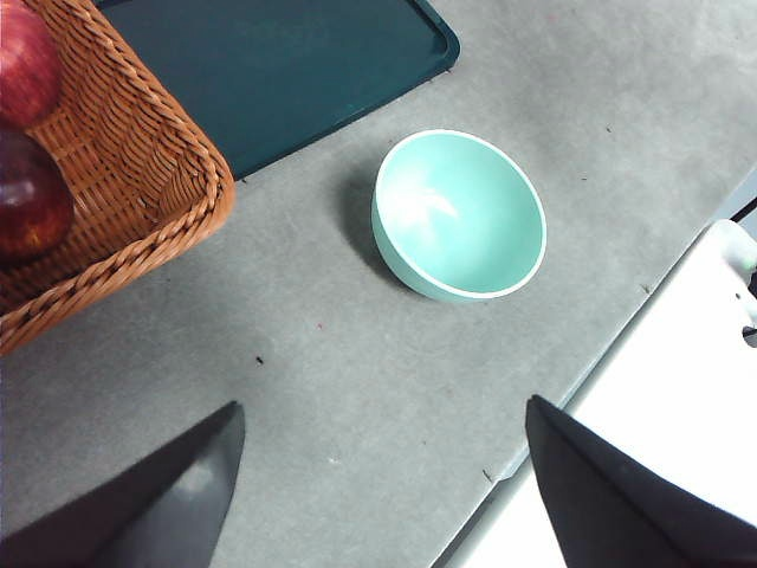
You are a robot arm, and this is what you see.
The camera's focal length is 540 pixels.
Lining up with the wicker basket located at column 150, row 184 — what's the left/right and up/down move for the gripper? 13.7 cm left and 1.7 cm up
Forward distance along the approach axis, fingertips to the wicker basket located at column 150, row 184? 20.6 cm
